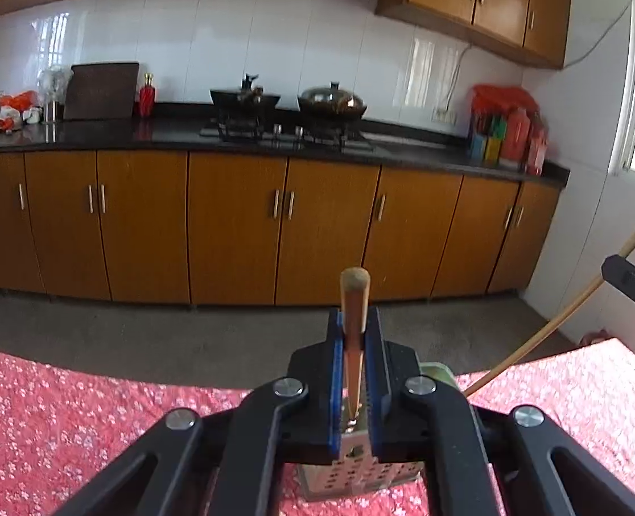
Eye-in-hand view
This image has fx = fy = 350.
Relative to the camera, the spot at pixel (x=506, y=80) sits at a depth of 184.8 centimeters.
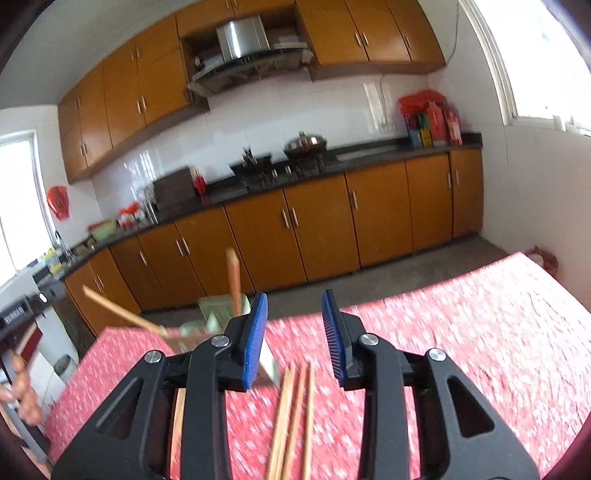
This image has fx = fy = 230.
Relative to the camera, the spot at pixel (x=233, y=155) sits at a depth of 177.8 centimeters.
